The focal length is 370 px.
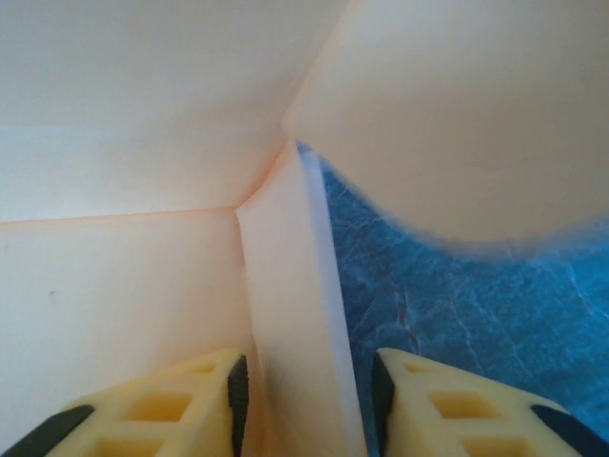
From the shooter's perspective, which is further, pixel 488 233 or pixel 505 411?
pixel 488 233

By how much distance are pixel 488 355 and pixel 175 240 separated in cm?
8.8

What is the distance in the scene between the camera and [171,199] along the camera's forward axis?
102mm

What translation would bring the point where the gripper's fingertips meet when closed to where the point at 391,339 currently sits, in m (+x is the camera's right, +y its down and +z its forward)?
(0.021, -0.005, 0.003)

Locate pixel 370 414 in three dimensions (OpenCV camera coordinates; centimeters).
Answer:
(1.7, 5.1, 9.9)

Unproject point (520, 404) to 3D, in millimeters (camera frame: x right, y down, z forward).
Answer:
(36, 31, 63)

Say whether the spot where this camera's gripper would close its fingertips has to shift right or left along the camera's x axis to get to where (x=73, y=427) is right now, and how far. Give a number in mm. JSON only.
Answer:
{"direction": "left", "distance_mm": 37}

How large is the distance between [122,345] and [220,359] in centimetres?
3.8

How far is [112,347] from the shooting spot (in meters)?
0.10

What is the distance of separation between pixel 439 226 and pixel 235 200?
5.6 cm

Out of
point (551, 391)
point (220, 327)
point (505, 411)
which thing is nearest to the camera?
point (505, 411)

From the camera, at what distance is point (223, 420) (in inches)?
2.79

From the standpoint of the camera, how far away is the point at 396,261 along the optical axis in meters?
0.10

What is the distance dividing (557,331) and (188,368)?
0.08 metres

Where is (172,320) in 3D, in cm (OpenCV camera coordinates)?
(-3.9, 2.7, 10.5)

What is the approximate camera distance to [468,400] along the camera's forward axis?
0.07 meters

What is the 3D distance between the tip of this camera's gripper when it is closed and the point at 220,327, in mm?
30

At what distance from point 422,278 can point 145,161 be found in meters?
0.07

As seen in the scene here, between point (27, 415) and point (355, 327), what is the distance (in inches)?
3.43

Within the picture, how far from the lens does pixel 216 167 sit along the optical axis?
9.4 cm

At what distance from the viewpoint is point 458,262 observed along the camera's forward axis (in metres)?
0.09

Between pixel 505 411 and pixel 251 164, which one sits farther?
pixel 251 164

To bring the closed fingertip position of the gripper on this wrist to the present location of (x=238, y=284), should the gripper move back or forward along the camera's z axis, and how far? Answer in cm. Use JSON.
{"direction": "forward", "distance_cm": 1.7}

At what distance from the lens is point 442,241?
91 millimetres

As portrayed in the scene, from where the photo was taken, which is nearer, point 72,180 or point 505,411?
point 505,411

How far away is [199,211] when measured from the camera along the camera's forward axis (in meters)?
0.11

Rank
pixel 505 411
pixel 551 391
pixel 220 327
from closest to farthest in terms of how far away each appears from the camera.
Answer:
pixel 505 411 → pixel 551 391 → pixel 220 327
